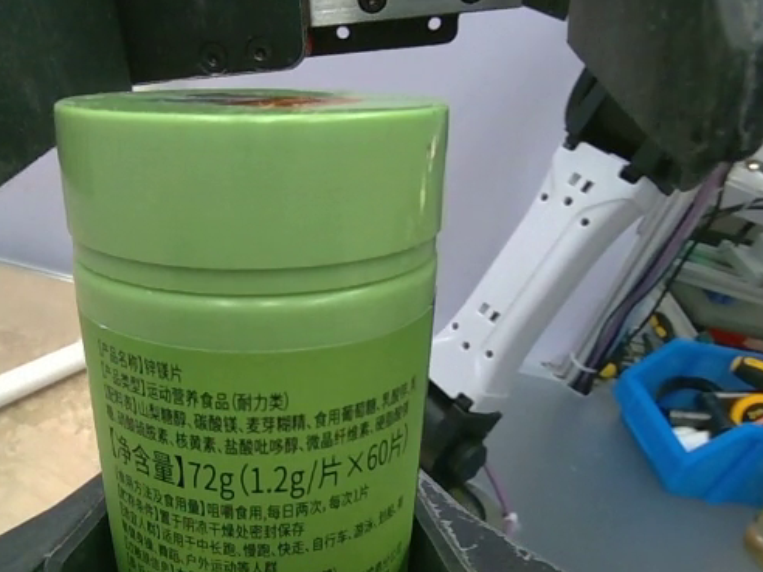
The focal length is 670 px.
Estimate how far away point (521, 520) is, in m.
0.630
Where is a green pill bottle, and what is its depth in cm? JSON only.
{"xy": [253, 197], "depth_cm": 6.7}
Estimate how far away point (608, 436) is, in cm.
76.4
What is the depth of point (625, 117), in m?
0.423
